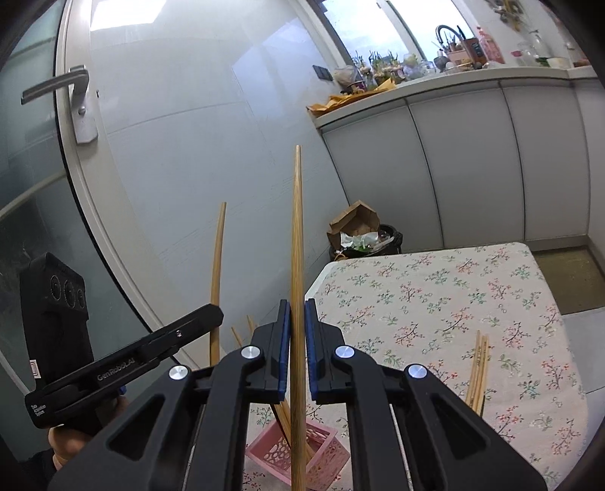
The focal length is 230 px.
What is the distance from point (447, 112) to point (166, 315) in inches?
39.35

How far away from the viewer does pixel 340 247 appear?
88.7 cm

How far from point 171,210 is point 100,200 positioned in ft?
0.71

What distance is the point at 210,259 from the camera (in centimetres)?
52.9

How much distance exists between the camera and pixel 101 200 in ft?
0.79

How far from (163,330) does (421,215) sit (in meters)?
0.99

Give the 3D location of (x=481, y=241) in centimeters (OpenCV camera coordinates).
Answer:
(77.8, -3.7, 76.5)

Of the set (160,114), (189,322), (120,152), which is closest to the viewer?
(189,322)

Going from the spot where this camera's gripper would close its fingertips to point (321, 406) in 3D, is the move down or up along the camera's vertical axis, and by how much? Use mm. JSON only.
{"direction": "down", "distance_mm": 211}

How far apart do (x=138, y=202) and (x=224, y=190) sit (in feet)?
0.76

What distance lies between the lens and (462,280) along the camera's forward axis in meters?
0.40

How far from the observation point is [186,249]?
48.2cm

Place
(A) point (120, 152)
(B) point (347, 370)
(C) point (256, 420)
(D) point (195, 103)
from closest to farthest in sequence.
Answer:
1. (B) point (347, 370)
2. (C) point (256, 420)
3. (A) point (120, 152)
4. (D) point (195, 103)

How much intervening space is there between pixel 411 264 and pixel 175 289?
51.5cm

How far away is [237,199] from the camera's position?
1.966ft

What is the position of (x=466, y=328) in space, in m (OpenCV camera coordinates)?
(0.288, 0.134, 0.306)

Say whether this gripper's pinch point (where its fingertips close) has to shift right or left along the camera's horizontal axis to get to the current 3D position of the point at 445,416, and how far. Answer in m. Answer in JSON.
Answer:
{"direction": "right", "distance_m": 0.044}

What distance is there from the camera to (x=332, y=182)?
3.171ft

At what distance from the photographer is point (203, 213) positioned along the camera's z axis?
1.711ft

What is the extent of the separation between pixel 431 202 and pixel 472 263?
0.50 metres

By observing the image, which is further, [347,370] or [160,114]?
[160,114]

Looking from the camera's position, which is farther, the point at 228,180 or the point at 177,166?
the point at 228,180

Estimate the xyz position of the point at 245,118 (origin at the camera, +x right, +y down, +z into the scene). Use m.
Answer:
(-0.164, -0.406, 0.625)

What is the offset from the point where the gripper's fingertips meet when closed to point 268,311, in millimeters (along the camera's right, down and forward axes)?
(-86, 139, 524)

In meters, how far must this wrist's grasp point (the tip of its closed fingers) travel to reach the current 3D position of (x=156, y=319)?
0.29

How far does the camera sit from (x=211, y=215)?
0.54 meters

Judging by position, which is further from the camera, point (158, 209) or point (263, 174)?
point (263, 174)
